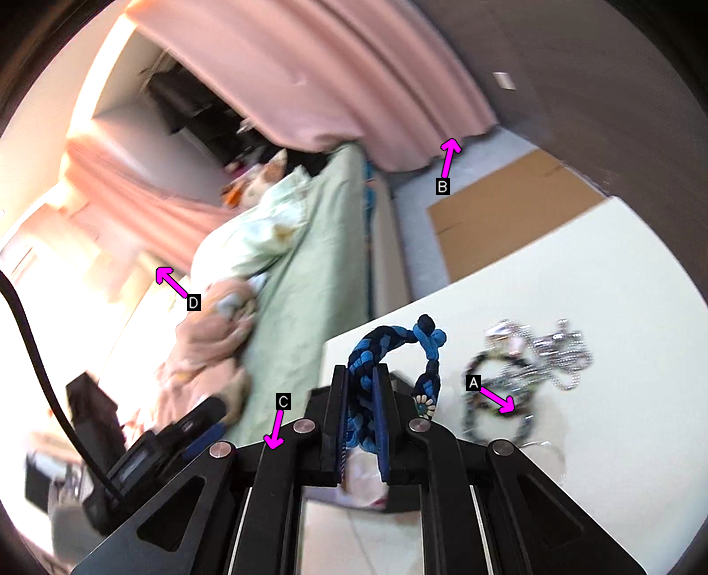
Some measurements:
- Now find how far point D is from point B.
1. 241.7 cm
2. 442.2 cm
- 1
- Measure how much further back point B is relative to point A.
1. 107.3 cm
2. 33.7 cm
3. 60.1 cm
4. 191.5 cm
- 1
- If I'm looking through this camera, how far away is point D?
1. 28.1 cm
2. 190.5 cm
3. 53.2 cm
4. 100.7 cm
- 2
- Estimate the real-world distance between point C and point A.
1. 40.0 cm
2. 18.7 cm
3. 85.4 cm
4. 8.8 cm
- 2
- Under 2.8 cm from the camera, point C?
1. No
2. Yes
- 1
